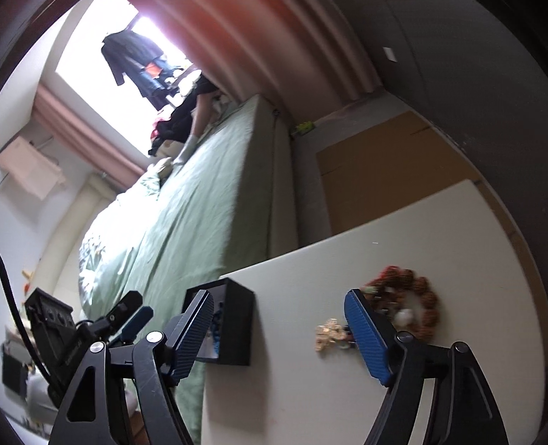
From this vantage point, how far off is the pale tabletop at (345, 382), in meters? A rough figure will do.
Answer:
0.17m.
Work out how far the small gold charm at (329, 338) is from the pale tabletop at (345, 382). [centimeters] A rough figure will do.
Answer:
5cm.
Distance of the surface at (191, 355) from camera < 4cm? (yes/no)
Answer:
No.
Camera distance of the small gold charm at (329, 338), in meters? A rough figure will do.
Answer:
0.20m.
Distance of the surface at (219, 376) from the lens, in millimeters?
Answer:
252mm.
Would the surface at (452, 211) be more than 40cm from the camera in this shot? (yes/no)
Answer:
No.
